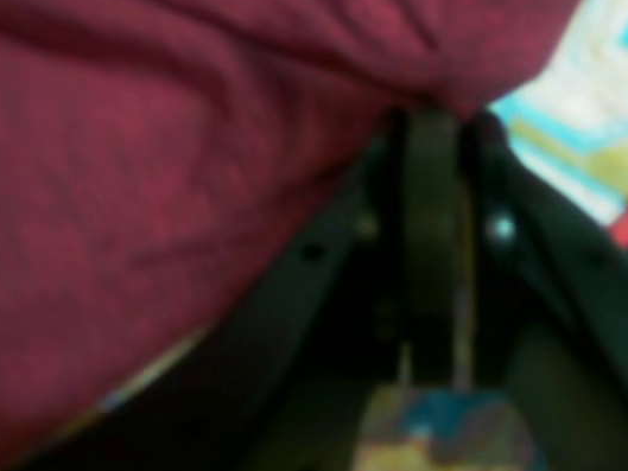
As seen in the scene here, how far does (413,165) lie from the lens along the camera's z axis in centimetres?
9.6

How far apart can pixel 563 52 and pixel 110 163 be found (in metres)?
0.096

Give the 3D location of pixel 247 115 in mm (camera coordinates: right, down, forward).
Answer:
(-13, -25, 137)

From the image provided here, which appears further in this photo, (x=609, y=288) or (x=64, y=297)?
(x=64, y=297)

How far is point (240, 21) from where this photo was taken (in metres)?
0.131

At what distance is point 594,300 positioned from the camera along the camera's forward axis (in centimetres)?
7.0

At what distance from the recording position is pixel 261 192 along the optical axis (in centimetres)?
14.1

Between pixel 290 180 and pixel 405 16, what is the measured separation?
4.2 cm

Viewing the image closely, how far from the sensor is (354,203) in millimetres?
94

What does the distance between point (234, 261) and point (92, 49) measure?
1.99 inches

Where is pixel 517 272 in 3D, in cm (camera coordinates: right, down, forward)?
(2.8, 0.5, 8.6)

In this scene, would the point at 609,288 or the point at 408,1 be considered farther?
the point at 408,1

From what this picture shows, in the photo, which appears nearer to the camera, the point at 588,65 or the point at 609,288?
the point at 609,288

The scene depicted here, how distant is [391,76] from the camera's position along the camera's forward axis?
0.129m

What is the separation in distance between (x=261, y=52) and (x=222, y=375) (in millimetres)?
83

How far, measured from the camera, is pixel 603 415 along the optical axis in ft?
0.216

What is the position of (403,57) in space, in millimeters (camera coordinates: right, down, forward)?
(18, -35, 127)

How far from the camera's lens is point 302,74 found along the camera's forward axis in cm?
13.4

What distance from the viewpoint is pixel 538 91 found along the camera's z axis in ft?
0.438

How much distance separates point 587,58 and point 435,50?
35mm
